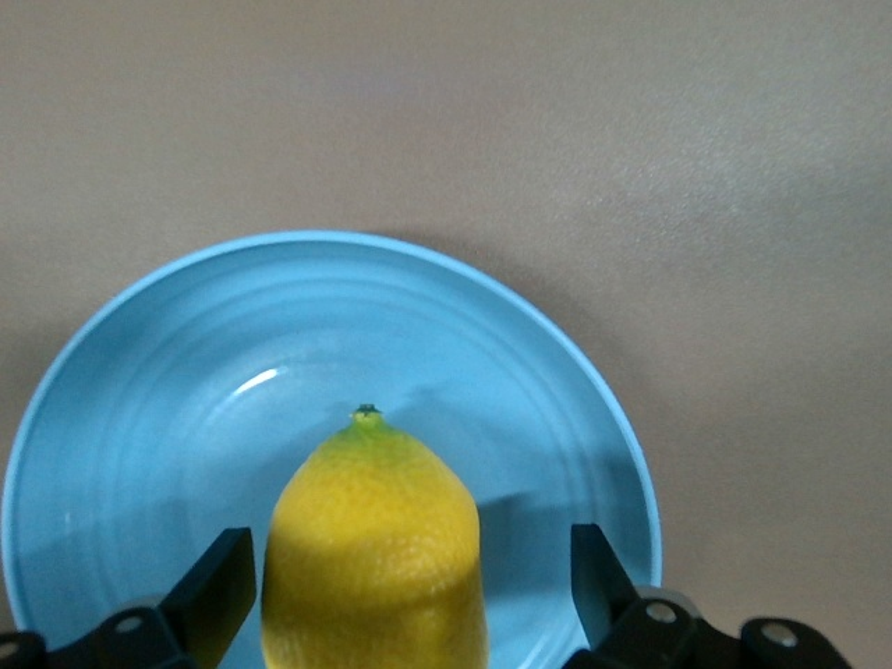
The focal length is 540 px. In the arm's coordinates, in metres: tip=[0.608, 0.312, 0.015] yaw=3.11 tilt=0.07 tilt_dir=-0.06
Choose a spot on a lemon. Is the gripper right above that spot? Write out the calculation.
Lemon: at (375, 544)
Going straight down, the gripper lands at: (413, 533)
Gap right in the picture ≈ -0.003 m
Gap up in the picture ≈ 0.019 m, after correcting for the viewing angle (in raw pixels, the point is below the landing spot)
Picture right, in the arm's axes = (cos(yaw), sin(yaw)) = (cos(3.11), sin(3.11)) = (-1.000, 0.032)
Picture up, in the arm's axes = (-sin(yaw), cos(yaw)) = (-0.032, -1.000)
Move = gap right · picture right + gap up · picture up = -0.003 · (-1.000, 0.032) + 0.019 · (-0.032, -1.000) = (0.002, -0.019) m
Target = tip + move = (0.608, 0.312) + (0.002, -0.019) = (0.610, 0.293) m
Distance to move = √(0.002² + (-0.019)²) = 0.019 m
Lined up (within 0.02 m)? 0.019 < 0.02, so yes
